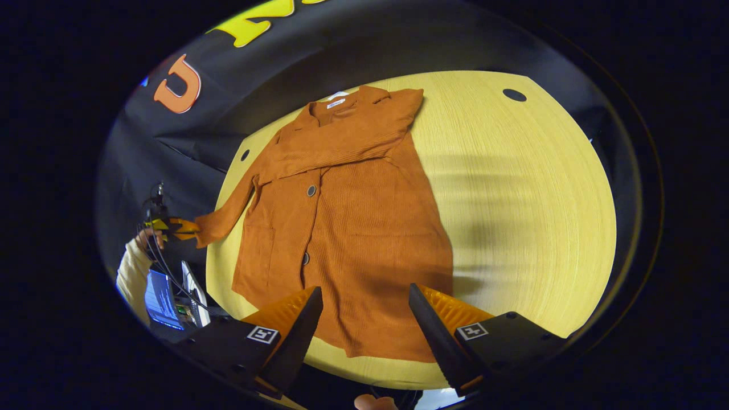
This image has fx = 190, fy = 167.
which farther pixel column 492, row 219 or pixel column 298, row 168: Pixel column 298, row 168.
which farther pixel column 418, row 335 or the orange coat at column 347, row 228: The orange coat at column 347, row 228.
which farther pixel column 234, row 238 or pixel column 412, row 195: Pixel column 234, row 238.
which farther pixel column 282, row 220 or pixel column 366, row 197: Pixel column 282, row 220.
